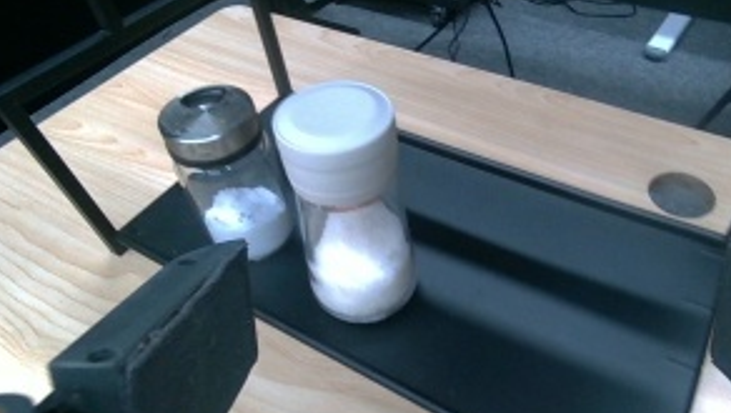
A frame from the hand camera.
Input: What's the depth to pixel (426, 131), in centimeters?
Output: Roughly 47.6 cm
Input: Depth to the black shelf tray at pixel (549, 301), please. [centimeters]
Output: Roughly 32.5 cm
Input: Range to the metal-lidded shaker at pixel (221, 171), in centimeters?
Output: Roughly 32.3 cm
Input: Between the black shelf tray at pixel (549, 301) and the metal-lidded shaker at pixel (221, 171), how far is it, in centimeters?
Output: Roughly 21.1 cm
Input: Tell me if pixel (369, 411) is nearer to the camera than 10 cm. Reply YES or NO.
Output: NO
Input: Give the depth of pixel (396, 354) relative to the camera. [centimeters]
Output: Roughly 31.5 cm
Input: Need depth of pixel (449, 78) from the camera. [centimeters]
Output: Roughly 53.0 cm
